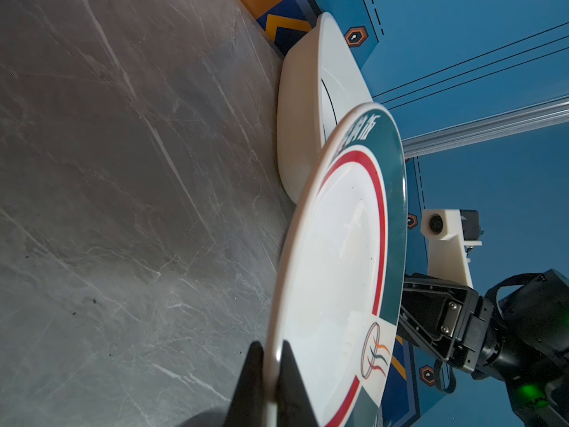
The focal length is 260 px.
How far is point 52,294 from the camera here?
15.9cm

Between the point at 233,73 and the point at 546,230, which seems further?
the point at 546,230

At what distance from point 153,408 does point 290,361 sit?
19.3 cm

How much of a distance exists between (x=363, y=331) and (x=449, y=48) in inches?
22.06

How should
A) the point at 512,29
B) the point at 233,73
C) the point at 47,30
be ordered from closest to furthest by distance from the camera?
1. the point at 47,30
2. the point at 233,73
3. the point at 512,29

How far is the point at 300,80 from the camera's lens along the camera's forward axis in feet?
1.239

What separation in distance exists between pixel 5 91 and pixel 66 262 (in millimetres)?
106

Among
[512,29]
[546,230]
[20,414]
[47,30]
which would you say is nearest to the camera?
[20,414]

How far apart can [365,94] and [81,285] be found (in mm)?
619

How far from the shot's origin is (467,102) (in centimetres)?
67.0

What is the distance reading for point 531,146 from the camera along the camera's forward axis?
2.325ft

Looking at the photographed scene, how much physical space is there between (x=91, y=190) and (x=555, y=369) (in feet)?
1.455

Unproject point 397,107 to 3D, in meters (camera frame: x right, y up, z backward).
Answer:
(0.289, 0.256, -0.685)

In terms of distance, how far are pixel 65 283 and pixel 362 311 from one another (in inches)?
8.30

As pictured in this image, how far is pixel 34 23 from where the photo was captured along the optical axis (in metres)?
0.164

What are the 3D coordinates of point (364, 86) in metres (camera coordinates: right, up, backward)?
(0.177, 0.265, -0.589)

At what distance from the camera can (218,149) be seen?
0.300 meters

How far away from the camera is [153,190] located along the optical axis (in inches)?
8.86

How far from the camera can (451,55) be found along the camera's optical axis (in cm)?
53.6

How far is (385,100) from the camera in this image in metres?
0.659

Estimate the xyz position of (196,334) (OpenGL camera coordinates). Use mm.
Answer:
(-84, -107, -246)

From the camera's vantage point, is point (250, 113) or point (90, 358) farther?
point (250, 113)
